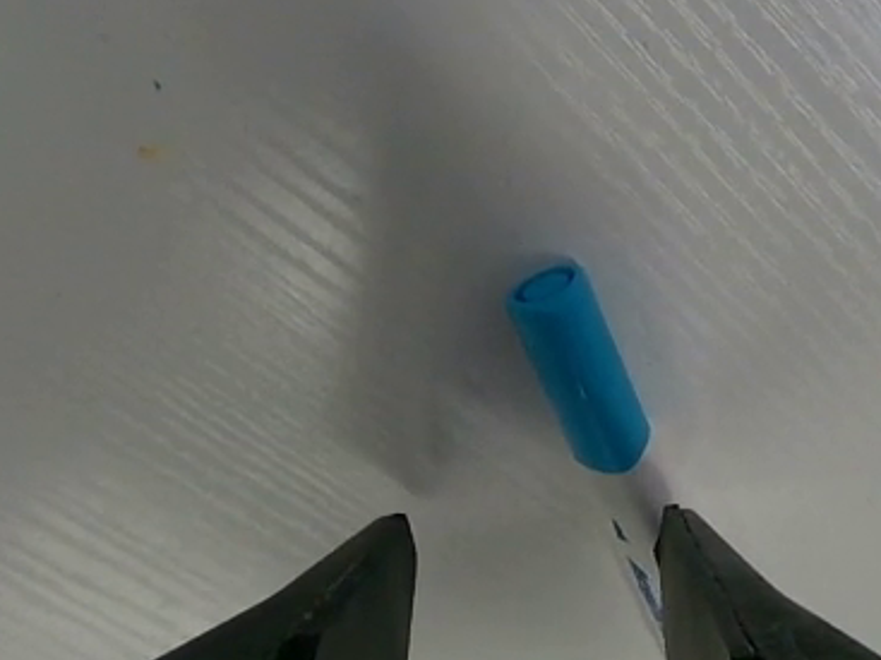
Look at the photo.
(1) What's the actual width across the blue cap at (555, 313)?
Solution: 12 millimetres
